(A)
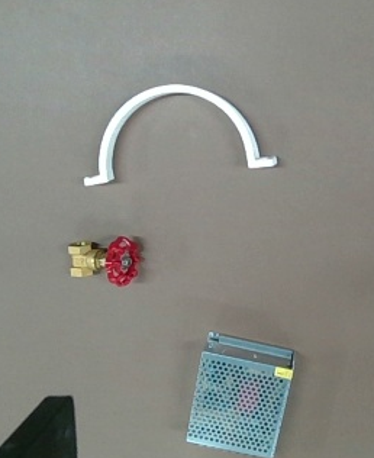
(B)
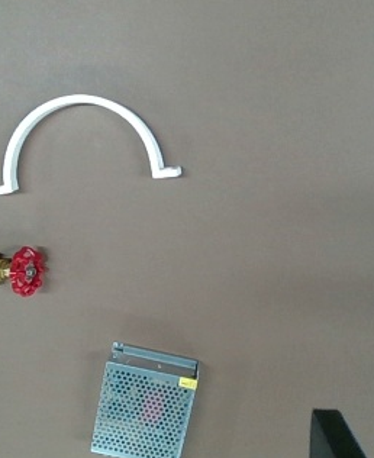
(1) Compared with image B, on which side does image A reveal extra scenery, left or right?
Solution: Left.
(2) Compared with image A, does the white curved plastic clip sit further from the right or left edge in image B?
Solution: Right.
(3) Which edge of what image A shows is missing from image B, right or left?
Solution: Left.
